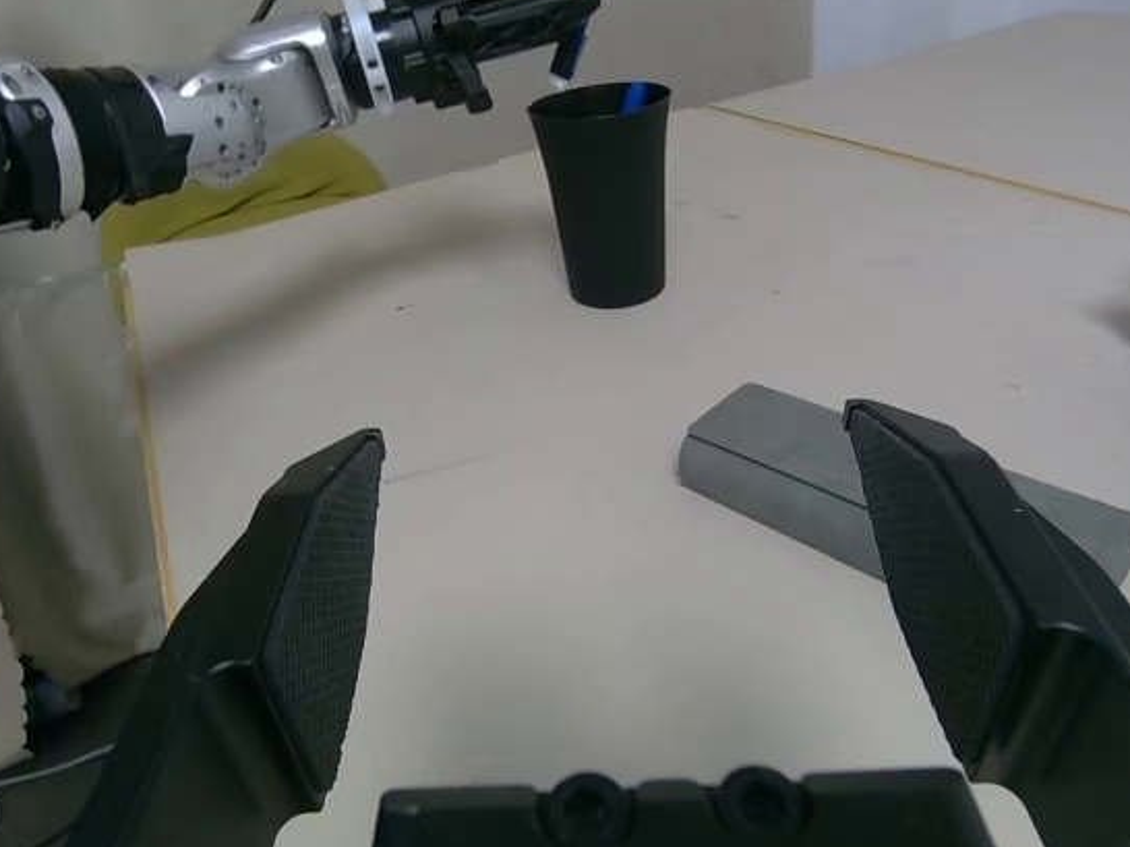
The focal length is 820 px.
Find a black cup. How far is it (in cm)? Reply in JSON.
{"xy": [599, 133], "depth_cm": 44.6}
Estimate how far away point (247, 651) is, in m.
0.080
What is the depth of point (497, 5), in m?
0.425
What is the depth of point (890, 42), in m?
1.433
